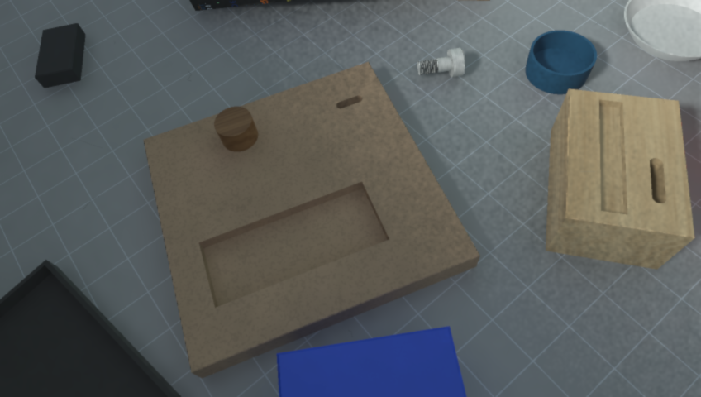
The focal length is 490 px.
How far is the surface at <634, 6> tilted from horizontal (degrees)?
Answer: 54
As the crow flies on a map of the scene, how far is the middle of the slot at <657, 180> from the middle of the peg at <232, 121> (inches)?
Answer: 9
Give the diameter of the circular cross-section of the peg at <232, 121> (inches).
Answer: 1
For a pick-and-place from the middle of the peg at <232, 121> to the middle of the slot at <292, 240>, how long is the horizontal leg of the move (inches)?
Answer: 3
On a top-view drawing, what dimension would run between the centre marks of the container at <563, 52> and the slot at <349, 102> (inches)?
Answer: 6
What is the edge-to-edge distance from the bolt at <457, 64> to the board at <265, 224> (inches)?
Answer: 1
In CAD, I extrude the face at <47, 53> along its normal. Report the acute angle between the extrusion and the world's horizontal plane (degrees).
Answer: 90
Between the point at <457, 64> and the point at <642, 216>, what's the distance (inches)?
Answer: 6
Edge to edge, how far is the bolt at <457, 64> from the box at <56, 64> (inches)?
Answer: 10
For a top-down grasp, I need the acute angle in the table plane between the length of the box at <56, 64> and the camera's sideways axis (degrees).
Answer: 78
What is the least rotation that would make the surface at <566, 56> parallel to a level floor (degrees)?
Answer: 0
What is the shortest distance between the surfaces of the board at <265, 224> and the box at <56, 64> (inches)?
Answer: 4
